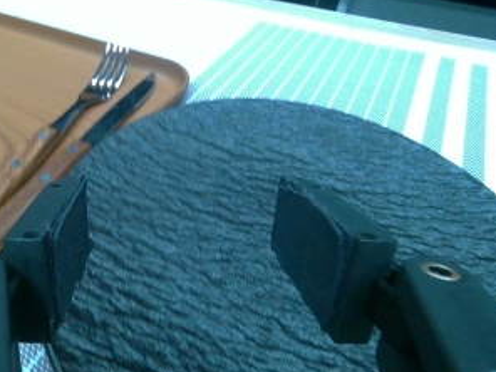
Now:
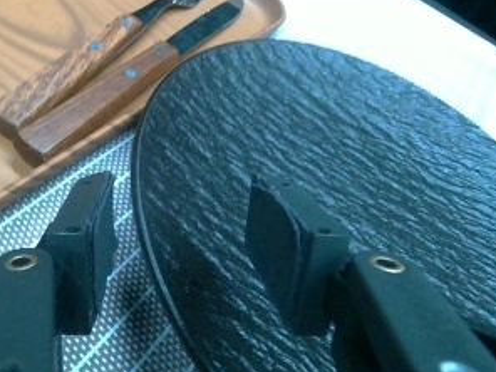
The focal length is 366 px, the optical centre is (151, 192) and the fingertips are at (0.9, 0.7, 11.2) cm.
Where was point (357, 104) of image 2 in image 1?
[259, 138]
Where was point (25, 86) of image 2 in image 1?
out of view
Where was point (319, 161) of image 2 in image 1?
[225, 202]
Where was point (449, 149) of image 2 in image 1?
[354, 153]
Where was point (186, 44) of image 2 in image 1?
[100, 134]
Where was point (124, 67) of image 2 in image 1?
[41, 174]
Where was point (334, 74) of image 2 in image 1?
[231, 119]
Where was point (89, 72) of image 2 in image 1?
[13, 187]
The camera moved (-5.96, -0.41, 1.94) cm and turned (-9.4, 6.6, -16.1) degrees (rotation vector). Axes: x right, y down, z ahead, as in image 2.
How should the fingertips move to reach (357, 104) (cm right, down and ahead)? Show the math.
In image 1: (259, 138)
Lens distortion: small
With the camera's turn undone = (259, 138) rotated by (9.4, -6.6, 16.1) degrees = (237, 105)
Disparity in x = 237 − 357 = -120 px
Pixels from centre = 237 − 151 = 86 px
Depth = (focal length × move right − pixels from centre × move ahead) / disparity = (366 × (-5.96) − 86 × 1.94) / (-120) = (-2181.36 − 166.84) / (-120) = -2348.2 / (-120) = 19.6 cm
Right of the camera ≈ 11.2 cm
Down from the camera ≈ -4.8 cm
From the fingertips = (right, down, depth) − fingertips = (11.2, -4.8, 19.6) − (0.9, 0.7, 11.2) = (10.3, -5.5, 8.4) cm
Between the fingers? no
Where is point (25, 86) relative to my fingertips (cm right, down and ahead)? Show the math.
In image 1: out of view, so can't triangulate
Depth ≈ 14.3 cm
Right of the camera = (x − centre x) × depth / focal length = (25 − 151) × 14.3 / 366 = -4.9 cm
Down from the camera = (y − centre y) × depth / focal length = (86 − 192) × 14.3 / 366 = -4.1 cm
From the fingertips = (right, down, depth) − fingertips = (-4.9, -4.1, 14.3) − (0.9, 0.7, 11.2) = (-5.8, -4.8, 3.1) cm
Between the fingers? no
